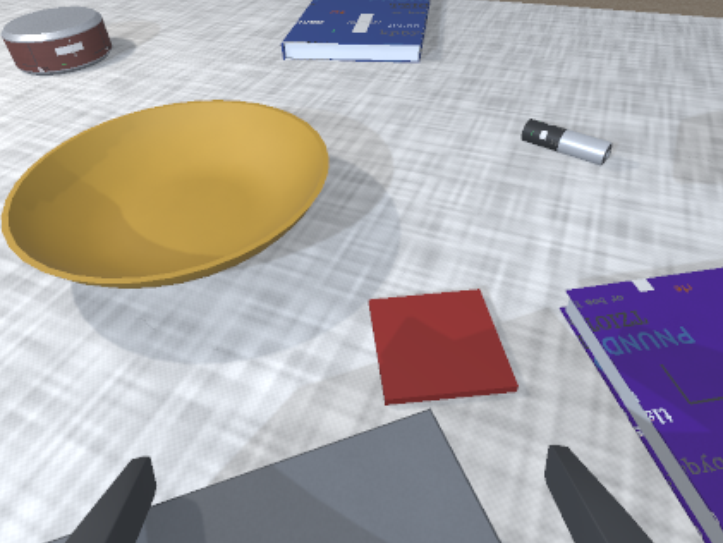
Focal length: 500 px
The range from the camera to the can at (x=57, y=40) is 15.9 in.
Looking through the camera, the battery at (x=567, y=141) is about 11.8 in away.
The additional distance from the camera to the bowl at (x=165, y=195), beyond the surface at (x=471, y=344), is 3.1 in.
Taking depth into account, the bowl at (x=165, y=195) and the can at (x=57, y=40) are 9.5 in apart.
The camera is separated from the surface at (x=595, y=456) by 6.9 in.
